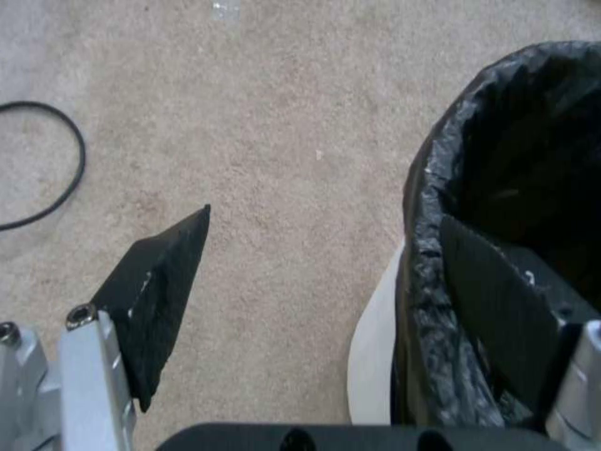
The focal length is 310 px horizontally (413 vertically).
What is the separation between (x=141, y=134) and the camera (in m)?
0.460

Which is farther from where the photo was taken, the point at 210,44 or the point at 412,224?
the point at 210,44

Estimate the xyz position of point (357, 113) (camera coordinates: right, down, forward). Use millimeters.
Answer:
(94, -139, 508)

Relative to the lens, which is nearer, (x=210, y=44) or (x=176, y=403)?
(x=176, y=403)

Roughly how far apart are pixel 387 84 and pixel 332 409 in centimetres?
40.6

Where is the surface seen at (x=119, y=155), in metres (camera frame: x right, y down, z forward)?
(-0.265, -0.077, 0.445)

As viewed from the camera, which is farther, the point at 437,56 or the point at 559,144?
the point at 437,56

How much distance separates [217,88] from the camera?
50.3 centimetres

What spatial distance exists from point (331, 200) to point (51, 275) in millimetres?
373

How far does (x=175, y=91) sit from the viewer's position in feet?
1.619

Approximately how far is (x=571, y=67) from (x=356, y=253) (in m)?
0.280

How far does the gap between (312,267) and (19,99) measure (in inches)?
19.04

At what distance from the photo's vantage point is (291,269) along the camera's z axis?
41.2 cm

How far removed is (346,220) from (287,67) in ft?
0.771

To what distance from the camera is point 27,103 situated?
45.7 centimetres

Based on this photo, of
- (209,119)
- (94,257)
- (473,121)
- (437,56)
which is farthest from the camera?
(437,56)

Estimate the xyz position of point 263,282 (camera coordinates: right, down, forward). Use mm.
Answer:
(-49, 57, 403)

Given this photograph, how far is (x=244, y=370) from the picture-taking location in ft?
1.201

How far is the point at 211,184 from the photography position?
1.453 ft

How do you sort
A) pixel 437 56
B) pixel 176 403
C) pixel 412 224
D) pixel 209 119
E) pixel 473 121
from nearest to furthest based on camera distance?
pixel 412 224 < pixel 473 121 < pixel 176 403 < pixel 209 119 < pixel 437 56

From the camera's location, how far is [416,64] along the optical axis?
556 mm

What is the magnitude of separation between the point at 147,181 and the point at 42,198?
0.443 ft

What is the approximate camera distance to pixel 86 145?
1.464ft
